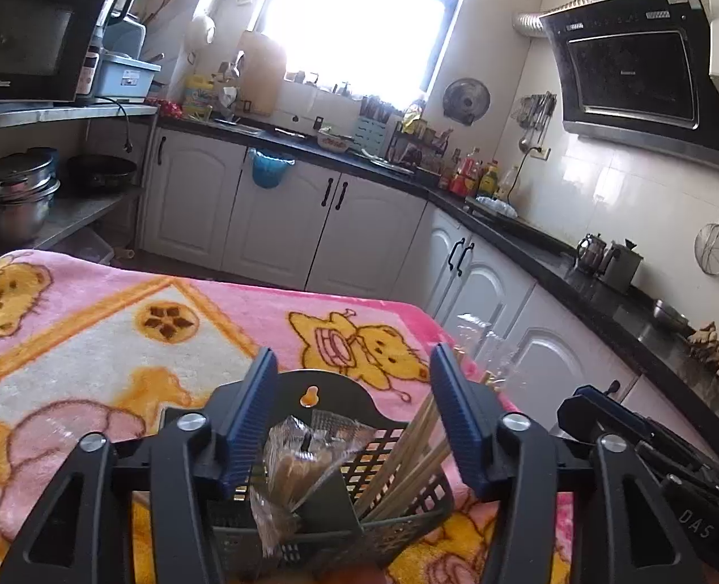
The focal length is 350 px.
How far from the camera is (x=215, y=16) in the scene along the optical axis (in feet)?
4.461

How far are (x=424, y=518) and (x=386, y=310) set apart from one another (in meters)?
0.495

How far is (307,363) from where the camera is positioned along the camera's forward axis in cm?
44.8

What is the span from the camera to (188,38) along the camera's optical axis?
122.5 cm

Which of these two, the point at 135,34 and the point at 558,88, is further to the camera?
the point at 558,88

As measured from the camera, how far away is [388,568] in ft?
0.747

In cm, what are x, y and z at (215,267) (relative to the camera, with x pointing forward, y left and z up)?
(151.4, 66.2, 10.8)

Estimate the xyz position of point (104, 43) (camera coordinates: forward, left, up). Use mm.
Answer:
(798, 967, 931)

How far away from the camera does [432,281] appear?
1.355m

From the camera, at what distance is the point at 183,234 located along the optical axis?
141.2 centimetres

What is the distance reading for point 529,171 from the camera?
1.653 metres

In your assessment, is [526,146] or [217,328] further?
[526,146]

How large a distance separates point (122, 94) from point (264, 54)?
0.945 m

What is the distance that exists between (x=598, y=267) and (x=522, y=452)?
1218 millimetres

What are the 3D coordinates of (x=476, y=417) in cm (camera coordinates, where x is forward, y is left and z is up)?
(8.5, -3.1, -3.3)

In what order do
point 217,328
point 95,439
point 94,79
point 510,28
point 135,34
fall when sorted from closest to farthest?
1. point 95,439
2. point 217,328
3. point 94,79
4. point 135,34
5. point 510,28

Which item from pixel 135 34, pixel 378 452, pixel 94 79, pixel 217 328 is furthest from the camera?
pixel 135 34

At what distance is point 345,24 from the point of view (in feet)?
5.336

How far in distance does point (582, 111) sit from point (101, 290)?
5.775 feet

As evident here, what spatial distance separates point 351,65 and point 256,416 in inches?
83.99

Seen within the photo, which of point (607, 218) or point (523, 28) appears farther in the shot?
point (523, 28)

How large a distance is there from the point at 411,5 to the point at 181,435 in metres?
2.404

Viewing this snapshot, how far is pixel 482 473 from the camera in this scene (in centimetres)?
7.2
